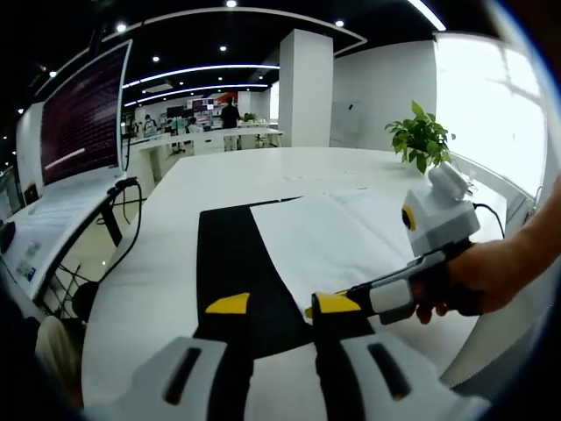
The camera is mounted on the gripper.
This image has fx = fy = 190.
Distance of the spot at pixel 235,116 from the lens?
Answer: 3.98 m
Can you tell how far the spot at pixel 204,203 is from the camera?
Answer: 0.42 m
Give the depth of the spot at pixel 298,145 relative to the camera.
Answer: 2.82 m
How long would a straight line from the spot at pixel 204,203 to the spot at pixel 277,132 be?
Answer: 2.28 m
